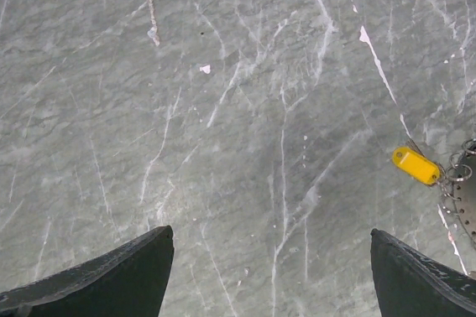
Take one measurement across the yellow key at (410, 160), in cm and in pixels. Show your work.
Actual size ≈ 4.9 cm
Edge pixels: (395, 151), (438, 179)
Size in pixels = sqrt((438 - 395)^2 + (179 - 151)^2) = 51 px
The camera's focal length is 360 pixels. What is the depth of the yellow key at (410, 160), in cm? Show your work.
Depth = focal length * actual size / size in pixels = 360 * 4.9 / 51 = 34.6 cm
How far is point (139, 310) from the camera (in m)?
0.115
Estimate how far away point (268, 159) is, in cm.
36.7
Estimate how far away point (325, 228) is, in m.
0.347
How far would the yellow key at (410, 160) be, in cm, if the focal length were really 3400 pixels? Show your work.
Depth = focal length * actual size / size in pixels = 3400 * 4.9 / 51 = 326.7 cm
